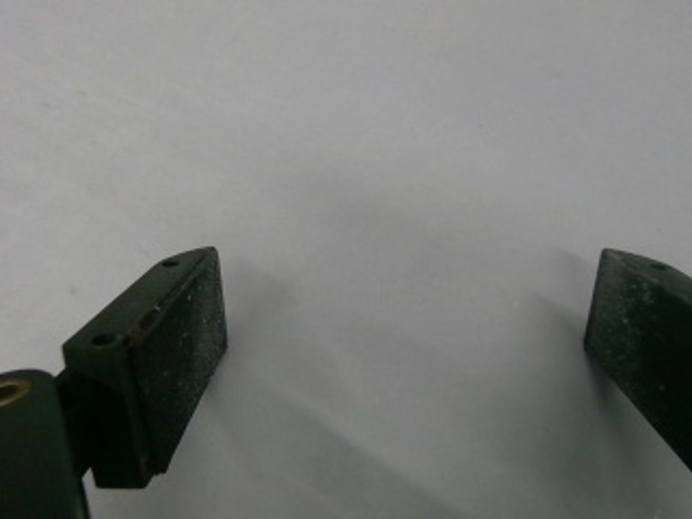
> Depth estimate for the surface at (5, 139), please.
around 13.1 centimeters
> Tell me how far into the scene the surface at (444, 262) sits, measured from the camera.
around 10.9 centimeters
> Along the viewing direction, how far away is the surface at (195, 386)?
around 7.8 centimeters
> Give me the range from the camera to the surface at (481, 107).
around 13.1 centimeters
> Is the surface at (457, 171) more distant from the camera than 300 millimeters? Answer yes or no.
no
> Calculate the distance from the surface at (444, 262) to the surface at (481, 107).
around 5.1 centimeters
